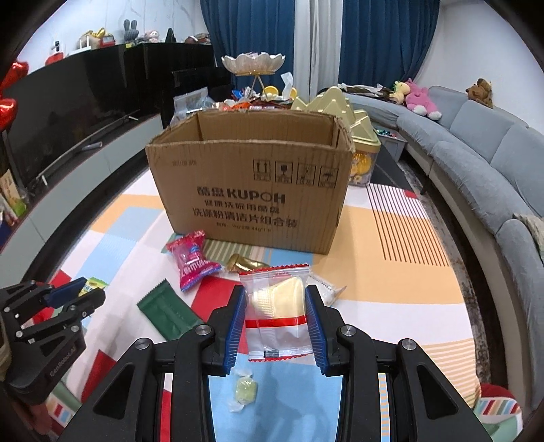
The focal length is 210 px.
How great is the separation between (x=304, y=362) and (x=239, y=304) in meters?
0.132

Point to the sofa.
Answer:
(476, 153)

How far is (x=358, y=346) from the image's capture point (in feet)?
0.215

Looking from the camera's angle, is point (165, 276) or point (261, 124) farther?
point (261, 124)

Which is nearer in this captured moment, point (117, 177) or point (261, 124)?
point (261, 124)

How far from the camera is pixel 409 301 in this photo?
0.222m

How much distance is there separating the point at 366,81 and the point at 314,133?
101.37 inches

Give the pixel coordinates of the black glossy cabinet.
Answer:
(85,102)

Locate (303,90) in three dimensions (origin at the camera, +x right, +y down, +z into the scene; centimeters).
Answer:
(35.0, -174.9, 210.4)

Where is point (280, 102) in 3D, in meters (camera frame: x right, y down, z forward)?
(0.017, -0.394, 0.538)

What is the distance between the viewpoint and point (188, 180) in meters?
0.223

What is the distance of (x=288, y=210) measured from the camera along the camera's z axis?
0.761 ft

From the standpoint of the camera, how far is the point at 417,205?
375 millimetres

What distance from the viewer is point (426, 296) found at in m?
0.224

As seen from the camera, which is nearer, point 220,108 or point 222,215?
point 222,215

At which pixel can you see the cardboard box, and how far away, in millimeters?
[252, 190], 220 millimeters

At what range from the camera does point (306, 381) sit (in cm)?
16.5

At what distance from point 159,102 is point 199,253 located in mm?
1811

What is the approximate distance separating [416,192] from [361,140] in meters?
1.136

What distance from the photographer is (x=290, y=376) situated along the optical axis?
0.555 feet
